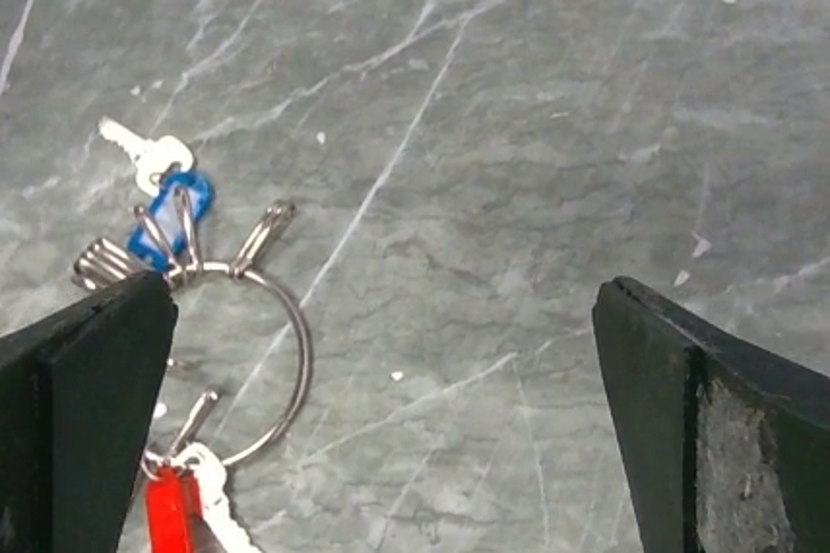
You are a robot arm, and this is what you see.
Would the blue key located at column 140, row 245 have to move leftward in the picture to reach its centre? no
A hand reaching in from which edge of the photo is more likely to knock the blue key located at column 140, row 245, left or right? left
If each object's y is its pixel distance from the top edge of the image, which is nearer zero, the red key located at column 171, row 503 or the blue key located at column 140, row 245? the blue key
